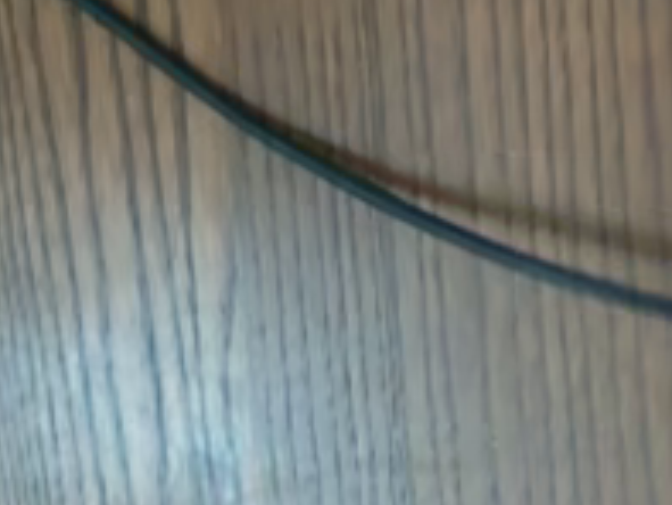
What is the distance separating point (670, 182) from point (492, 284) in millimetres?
44

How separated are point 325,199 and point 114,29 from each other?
59 mm

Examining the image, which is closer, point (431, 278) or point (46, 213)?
point (46, 213)

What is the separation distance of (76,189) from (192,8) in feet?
0.149

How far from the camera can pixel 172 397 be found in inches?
9.83

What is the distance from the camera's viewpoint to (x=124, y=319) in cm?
24.4

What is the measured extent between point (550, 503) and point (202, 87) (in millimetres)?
128

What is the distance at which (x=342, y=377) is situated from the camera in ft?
0.847

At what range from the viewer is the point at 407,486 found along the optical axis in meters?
0.268

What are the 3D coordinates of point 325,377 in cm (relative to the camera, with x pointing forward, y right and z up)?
(25.7, -0.3, -2.8)

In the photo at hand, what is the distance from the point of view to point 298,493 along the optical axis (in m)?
0.261

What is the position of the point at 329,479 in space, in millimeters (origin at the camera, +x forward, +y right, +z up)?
(263, -3, -53)

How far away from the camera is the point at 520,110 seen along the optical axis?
25.6 cm

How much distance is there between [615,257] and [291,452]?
0.084 meters

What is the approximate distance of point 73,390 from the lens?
244 mm

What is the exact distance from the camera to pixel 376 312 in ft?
0.844

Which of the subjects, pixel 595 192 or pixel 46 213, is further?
pixel 595 192

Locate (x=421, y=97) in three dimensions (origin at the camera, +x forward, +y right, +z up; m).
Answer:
(0.250, 0.017, 0.033)

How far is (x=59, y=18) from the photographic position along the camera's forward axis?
228 millimetres

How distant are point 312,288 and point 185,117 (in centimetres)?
4.8
